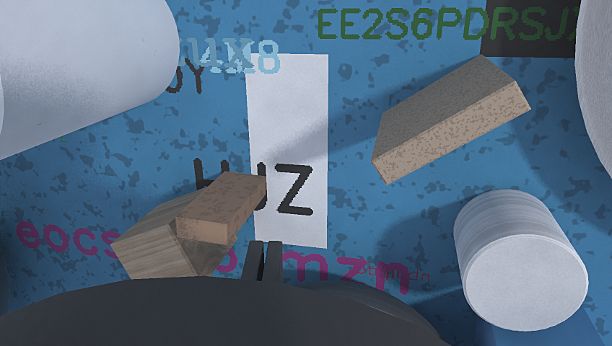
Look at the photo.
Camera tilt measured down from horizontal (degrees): 65
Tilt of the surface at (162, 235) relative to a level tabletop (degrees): 0
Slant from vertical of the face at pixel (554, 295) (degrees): 90
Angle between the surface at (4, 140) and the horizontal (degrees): 90
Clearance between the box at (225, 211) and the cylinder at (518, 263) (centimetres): 10.2
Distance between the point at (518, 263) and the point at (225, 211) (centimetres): 12.7
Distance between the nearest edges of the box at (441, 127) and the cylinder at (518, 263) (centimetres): 5.0
